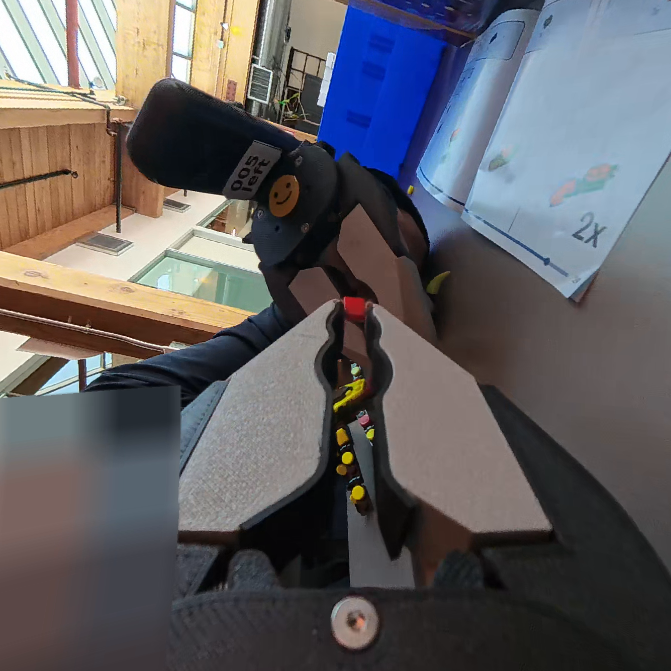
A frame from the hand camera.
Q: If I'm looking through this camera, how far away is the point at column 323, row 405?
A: about 8.9 cm
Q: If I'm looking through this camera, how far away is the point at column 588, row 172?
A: about 14.3 cm
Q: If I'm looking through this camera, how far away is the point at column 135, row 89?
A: about 505.8 cm
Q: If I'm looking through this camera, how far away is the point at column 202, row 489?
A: about 7.1 cm
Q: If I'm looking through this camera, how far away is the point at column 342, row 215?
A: about 22.0 cm
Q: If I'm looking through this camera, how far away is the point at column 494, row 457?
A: about 7.5 cm
